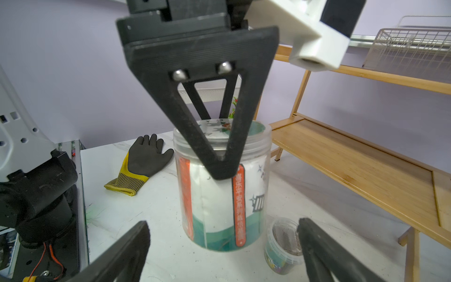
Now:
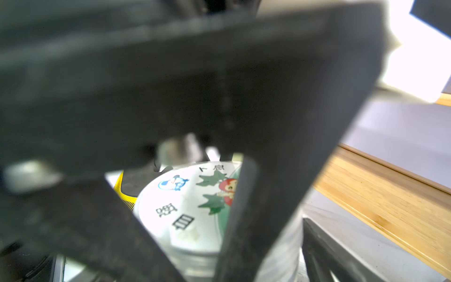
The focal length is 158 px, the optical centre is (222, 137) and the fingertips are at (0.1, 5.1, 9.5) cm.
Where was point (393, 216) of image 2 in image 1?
[359, 176]
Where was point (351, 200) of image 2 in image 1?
[328, 165]
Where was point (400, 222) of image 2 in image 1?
[363, 180]
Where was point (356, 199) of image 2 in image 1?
[332, 164]
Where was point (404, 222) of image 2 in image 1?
[367, 180]
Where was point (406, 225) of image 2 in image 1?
[368, 181]
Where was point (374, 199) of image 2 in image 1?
[346, 165]
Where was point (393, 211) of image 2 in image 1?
[359, 173]
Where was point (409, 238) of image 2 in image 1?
[368, 189]
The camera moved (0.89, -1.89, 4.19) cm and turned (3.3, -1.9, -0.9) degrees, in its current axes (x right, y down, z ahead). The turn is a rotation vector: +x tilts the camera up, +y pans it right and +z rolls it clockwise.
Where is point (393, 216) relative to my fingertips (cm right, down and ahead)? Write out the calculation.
In image 1: (359, 176)
Lens distortion: small, but non-square pixels can throw off triangulation
Depth ≈ 20.9 cm
Right of the camera ≈ 22.6 cm
Down from the camera ≈ 9.7 cm
From the fingertips = (right, down, depth) − fingertips = (22.6, 9.7, 20.9) − (0.1, 5.1, 9.5) = (22.5, 4.6, 11.4) cm
Between the fingers? no
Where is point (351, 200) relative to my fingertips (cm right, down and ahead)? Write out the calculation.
In image 1: (328, 165)
Lens distortion: small, but non-square pixels can throw off triangulation
Depth ≈ 22.2 cm
Right of the camera ≈ 18.2 cm
Down from the camera ≈ 8.2 cm
From the fingertips = (right, down, depth) − fingertips = (18.2, 8.2, 22.2) − (0.1, 5.1, 9.5) = (18.1, 3.1, 12.7) cm
Between the fingers? no
